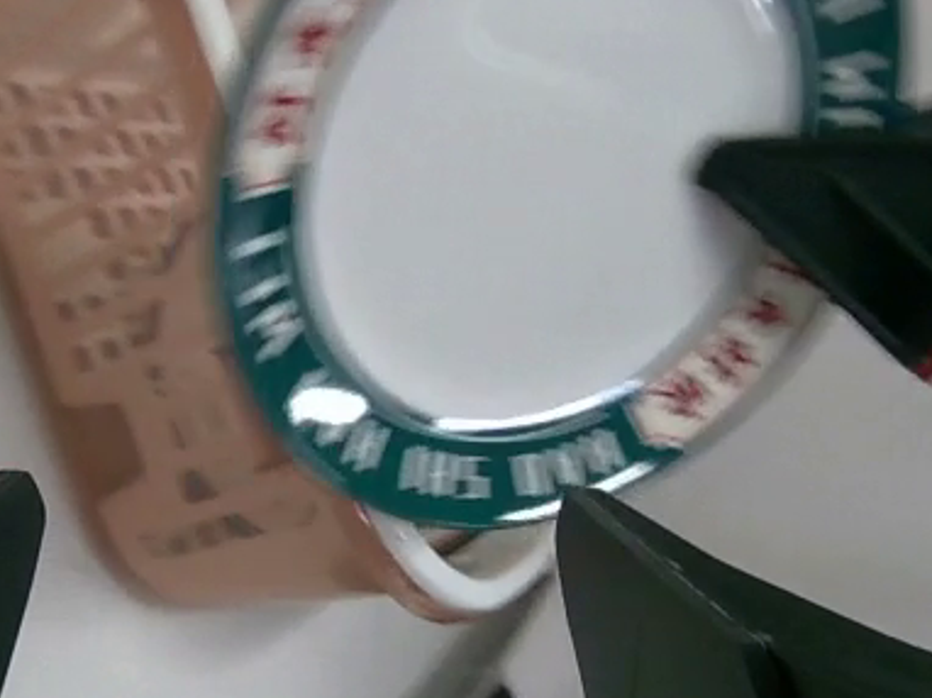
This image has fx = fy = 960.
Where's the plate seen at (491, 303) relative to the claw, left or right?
right

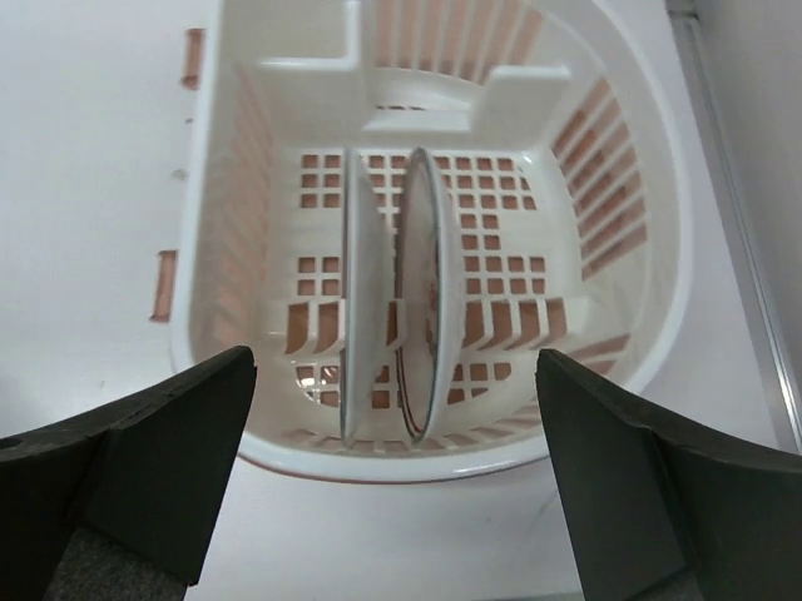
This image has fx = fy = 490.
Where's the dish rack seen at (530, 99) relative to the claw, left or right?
right

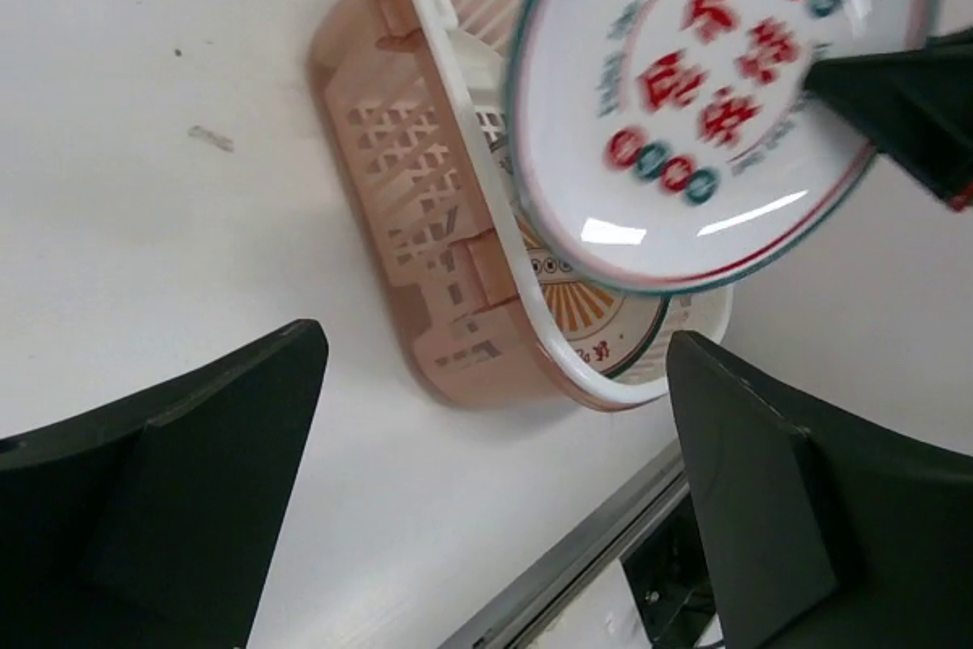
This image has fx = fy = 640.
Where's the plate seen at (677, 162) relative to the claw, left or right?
right

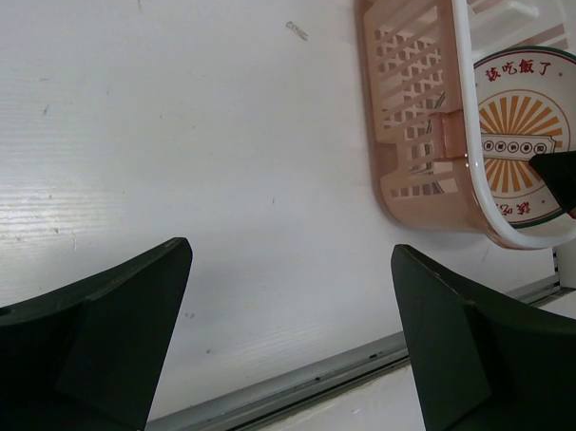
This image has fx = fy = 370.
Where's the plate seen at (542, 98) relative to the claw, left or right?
right

